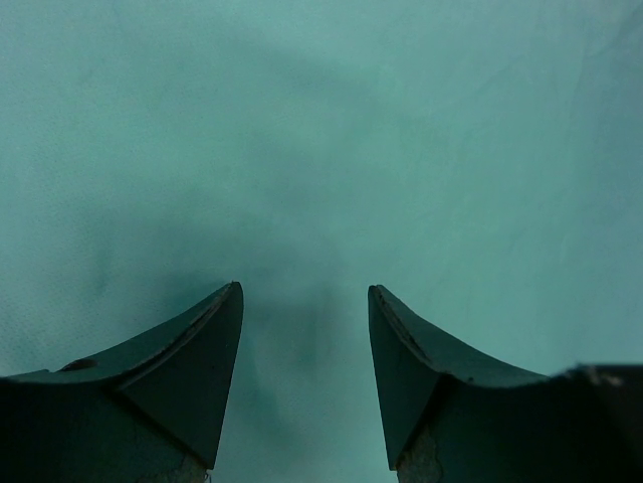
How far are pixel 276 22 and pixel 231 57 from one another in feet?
0.09

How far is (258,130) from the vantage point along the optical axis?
6.54 inches

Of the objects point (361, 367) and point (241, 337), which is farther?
point (361, 367)

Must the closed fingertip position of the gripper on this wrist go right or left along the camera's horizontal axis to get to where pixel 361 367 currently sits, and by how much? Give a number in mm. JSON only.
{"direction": "right", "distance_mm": 25}

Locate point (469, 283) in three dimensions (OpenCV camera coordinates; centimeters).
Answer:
(8.3, 2.1, 21.8)

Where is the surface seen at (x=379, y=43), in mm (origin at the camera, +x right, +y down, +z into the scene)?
(29, -98, 190)

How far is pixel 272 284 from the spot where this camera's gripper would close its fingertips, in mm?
26

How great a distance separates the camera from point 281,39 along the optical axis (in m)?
0.17

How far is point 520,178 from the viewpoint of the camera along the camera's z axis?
23.4 cm

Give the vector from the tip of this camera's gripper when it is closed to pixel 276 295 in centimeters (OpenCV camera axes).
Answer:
(-1.3, 0.4, 2.2)

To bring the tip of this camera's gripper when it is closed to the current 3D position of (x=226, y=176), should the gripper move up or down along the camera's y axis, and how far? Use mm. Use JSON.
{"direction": "up", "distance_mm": 45}

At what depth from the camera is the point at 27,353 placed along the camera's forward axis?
0.440 ft

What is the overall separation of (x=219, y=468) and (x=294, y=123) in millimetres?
150

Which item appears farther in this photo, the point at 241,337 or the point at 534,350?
the point at 534,350

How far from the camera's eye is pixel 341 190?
0.18 m

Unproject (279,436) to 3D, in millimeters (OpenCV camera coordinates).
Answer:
(-18, 84, 174)

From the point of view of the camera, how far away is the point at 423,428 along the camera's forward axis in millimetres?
72

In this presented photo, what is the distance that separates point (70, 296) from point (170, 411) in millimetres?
85

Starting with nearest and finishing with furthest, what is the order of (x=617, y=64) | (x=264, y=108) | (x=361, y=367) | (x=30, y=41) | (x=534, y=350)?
(x=30, y=41)
(x=264, y=108)
(x=361, y=367)
(x=534, y=350)
(x=617, y=64)

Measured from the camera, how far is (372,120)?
7.46 inches

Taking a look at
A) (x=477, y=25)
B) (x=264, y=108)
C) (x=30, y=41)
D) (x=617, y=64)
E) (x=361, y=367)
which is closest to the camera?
(x=30, y=41)

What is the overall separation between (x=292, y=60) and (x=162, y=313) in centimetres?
11.9

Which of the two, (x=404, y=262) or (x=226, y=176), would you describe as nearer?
(x=226, y=176)

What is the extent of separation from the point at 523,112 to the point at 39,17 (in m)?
0.24

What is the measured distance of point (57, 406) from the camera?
0.152ft

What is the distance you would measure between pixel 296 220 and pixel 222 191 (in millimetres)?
34

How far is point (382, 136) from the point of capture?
19.2 centimetres
